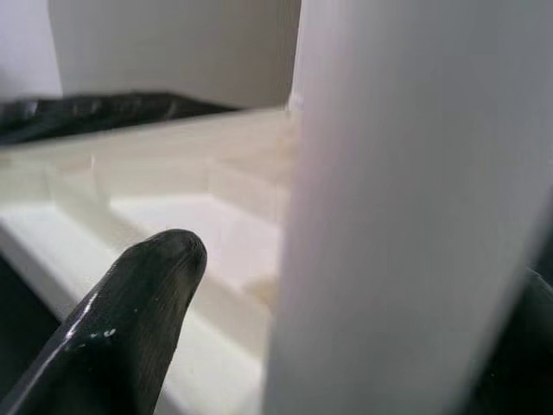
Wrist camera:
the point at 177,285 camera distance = 8 centimetres
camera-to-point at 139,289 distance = 7 centimetres
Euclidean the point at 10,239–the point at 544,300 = 28 centimetres
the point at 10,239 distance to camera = 23 centimetres
